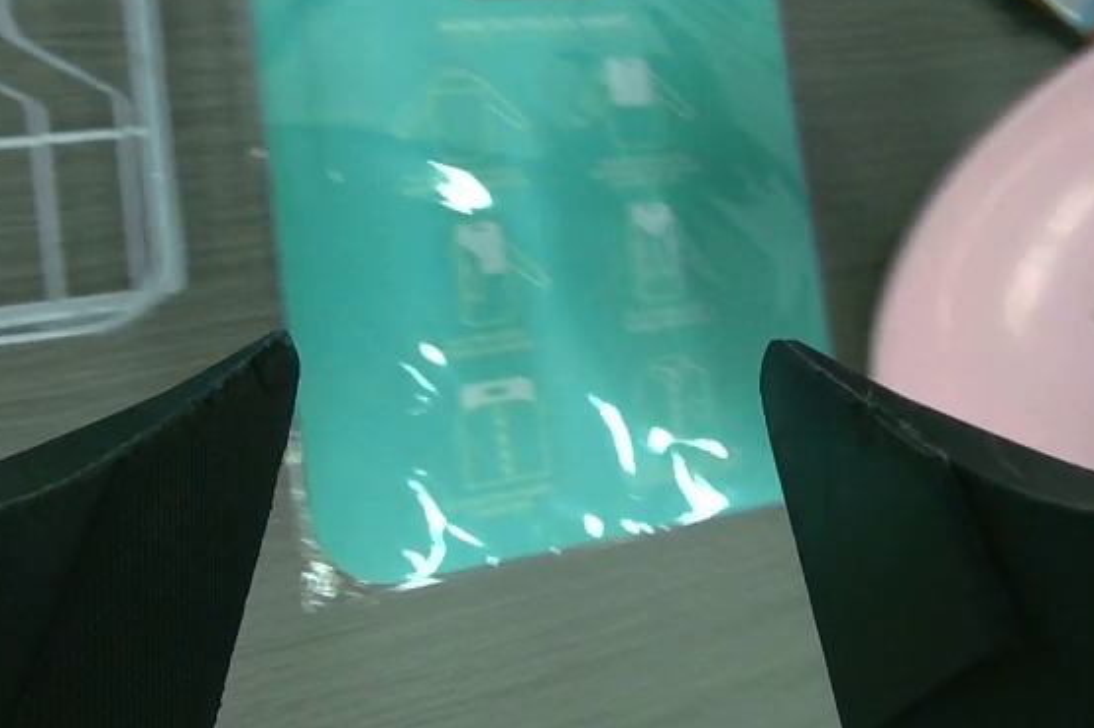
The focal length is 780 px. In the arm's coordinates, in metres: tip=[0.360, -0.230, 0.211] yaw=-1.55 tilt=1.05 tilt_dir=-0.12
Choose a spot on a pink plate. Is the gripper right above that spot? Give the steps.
Pink plate: pixel (1032, 311)
Going straight down, the gripper lands at: (436, 372)
Error right in the image ≈ 0.167 m
Error up in the image ≈ 0.017 m
Image right, in the arm's axes = (cos(yaw), sin(yaw)) = (cos(-1.55), sin(-1.55)) = (0.021, -1.000)
Image up, in the arm's axes = (-sin(yaw), cos(yaw)) = (1.000, 0.021)
Move = error right * image right + error up * image up = 0.167 * (0.021, -1.000) + 0.017 * (1.000, 0.021) = (0.021, -0.167) m
Target = tip + move = (0.360, -0.230) + (0.021, -0.167) = (0.381, -0.397) m
Length of the move = sqrt(0.021^2 + (-0.167)^2) = 0.168 m
Lined up (within 0.02 m)? 0.168 >= 0.02, so no
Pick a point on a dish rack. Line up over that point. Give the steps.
Dish rack: pixel (61, 115)
Going straight down, the gripper lands at: (436, 372)
Error right in the image ≈ -0.153 m
Error up in the image ≈ 0.101 m
Image right, in the arm's axes = (cos(yaw), sin(yaw)) = (cos(-1.55), sin(-1.55)) = (0.021, -1.000)
Image up, in the arm's axes = (-sin(yaw), cos(yaw)) = (1.000, 0.021)
Move = error right * image right + error up * image up = -0.153 * (0.021, -1.000) + 0.101 * (1.000, 0.021) = (0.098, 0.155) m
Target = tip + move = (0.360, -0.230) + (0.098, 0.155) = (0.458, -0.075) m
Length of the move = sqrt(0.098^2 + 0.155^2) = 0.183 m
Already lined up (within 0.02 m)? 0.183 >= 0.02, so no
